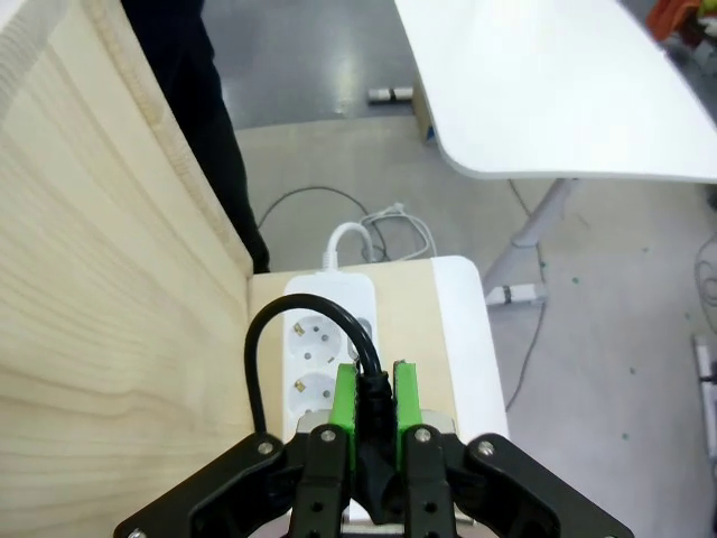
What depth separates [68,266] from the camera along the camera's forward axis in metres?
0.120

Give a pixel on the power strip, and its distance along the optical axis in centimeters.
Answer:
(319, 337), 28.2 centimeters

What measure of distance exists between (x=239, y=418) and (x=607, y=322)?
1409mm

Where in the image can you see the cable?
(252,341)

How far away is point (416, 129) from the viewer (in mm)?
1568

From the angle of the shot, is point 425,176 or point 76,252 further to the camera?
point 425,176

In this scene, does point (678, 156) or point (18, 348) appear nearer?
point (18, 348)

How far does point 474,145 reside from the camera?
18.47 inches

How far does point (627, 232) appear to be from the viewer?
1435 millimetres

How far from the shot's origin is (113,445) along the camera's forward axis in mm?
134

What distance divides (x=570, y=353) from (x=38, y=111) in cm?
145.3

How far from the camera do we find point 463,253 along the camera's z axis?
1.362 m

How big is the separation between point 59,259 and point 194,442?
0.142 metres

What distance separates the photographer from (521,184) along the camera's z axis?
1483 mm

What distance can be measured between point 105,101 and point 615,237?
1.729 metres

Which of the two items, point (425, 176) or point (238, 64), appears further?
point (238, 64)

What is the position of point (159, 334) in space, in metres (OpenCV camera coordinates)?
(-0.104, 0.029, 0.193)

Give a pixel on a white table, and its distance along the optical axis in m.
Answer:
(560, 91), 0.520 m

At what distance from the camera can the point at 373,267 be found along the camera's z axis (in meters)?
0.341

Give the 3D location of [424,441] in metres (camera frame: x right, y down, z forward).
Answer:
(0.017, 0.042, 0.098)
